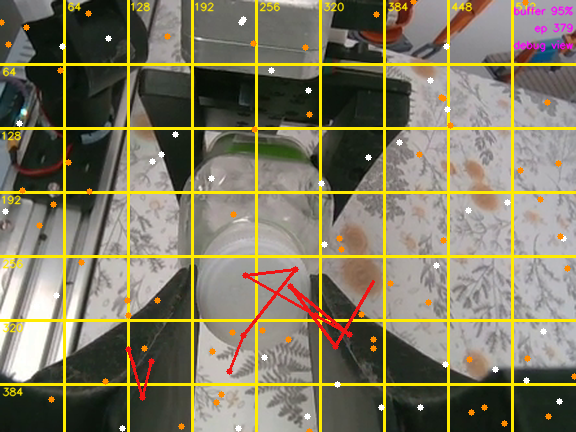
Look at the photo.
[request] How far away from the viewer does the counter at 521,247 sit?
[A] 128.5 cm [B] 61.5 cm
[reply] B
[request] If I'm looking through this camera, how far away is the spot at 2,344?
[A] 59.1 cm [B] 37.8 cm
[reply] B
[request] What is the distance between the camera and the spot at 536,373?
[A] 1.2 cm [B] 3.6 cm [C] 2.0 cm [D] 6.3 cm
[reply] B
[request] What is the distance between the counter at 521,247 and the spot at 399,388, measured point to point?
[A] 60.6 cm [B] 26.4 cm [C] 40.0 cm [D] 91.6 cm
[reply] A
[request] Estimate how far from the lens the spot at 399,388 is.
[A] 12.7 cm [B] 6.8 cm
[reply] B
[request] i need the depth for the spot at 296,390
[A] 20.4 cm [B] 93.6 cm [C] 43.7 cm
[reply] C
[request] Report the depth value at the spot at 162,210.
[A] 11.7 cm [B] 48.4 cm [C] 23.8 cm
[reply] B
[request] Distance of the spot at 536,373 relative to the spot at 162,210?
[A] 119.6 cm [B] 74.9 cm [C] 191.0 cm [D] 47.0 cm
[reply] D
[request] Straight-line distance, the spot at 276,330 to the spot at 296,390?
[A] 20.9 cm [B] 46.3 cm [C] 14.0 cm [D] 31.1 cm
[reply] D
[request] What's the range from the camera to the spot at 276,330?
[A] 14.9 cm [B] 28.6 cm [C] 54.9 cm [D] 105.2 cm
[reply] A
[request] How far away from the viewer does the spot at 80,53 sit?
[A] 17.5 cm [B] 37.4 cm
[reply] B
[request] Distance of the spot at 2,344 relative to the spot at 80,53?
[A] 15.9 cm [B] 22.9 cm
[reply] B
